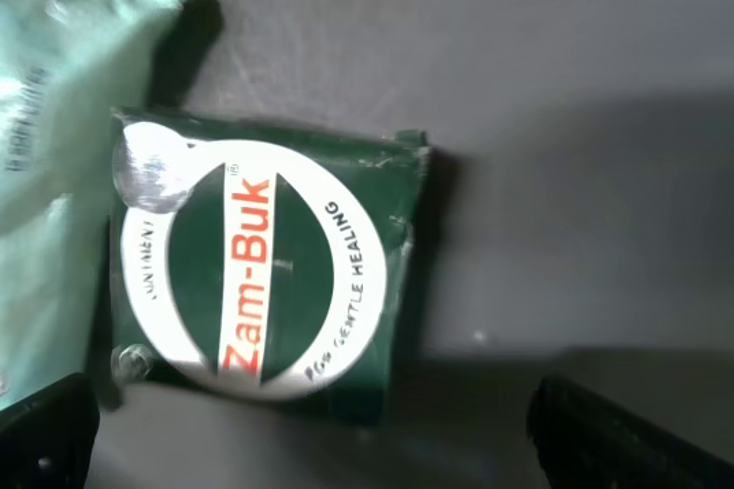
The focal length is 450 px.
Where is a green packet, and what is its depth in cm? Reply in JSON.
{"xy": [262, 237], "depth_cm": 8.8}
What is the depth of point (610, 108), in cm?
9.4
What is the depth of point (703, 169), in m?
0.094
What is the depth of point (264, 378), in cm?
9.6
